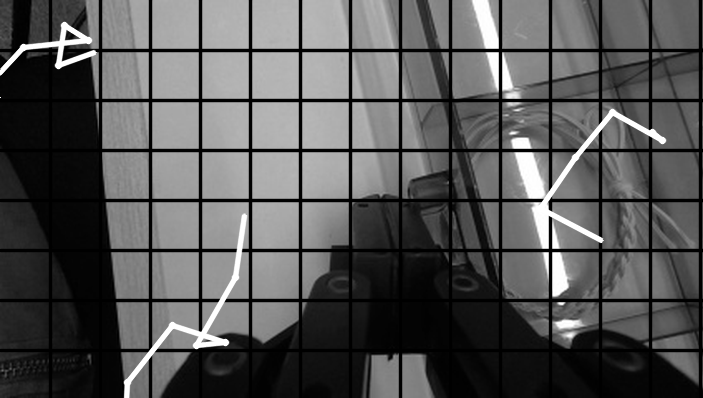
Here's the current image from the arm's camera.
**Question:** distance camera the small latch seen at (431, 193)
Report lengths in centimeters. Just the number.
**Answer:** 9.5

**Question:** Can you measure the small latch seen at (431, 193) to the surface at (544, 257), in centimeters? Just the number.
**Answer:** 4.7

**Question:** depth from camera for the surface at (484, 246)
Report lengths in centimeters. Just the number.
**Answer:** 8.1

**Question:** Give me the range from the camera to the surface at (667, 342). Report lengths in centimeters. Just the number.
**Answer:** 11.0

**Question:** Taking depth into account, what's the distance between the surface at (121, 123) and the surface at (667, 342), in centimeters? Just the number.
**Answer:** 19.8

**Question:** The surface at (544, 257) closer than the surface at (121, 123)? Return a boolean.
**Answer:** true

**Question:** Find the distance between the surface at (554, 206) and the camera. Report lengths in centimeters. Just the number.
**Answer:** 11.4

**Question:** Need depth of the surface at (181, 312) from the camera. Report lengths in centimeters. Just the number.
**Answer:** 10.7

